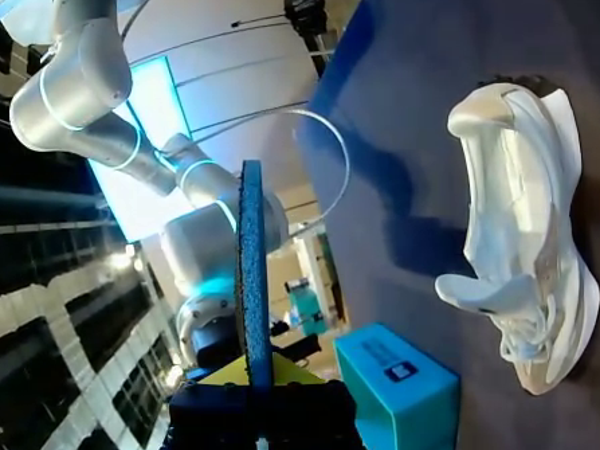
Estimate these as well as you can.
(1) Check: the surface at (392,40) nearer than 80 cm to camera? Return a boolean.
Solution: true
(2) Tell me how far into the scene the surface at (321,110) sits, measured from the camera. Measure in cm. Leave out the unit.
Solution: 70.3
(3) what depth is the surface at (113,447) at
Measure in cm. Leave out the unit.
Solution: 296.1
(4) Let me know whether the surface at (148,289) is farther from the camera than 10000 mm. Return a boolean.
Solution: false
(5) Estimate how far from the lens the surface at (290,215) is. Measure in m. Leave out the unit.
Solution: 2.304
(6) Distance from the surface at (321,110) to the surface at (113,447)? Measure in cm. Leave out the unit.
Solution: 571.6
